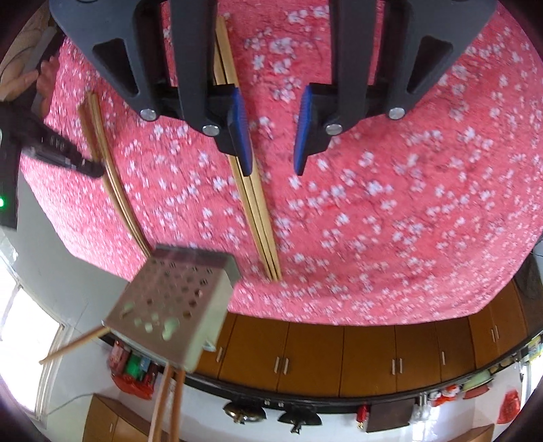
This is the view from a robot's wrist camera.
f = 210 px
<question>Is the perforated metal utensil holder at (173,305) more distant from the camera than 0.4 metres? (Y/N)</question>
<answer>N</answer>
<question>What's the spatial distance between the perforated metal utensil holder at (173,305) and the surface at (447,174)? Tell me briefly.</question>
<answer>Approximately 0.284 metres.</answer>
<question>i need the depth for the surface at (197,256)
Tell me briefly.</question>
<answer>Approximately 0.242 metres.</answer>
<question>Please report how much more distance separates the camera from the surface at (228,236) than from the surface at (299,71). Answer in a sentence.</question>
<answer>The surface at (228,236) is farther by 0.110 metres.</answer>
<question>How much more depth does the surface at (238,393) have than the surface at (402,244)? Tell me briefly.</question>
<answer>0.900 metres.</answer>
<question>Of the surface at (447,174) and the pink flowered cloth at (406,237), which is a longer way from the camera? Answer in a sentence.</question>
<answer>The pink flowered cloth at (406,237) is further away.</answer>
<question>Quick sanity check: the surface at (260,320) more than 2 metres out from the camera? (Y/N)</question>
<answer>N</answer>
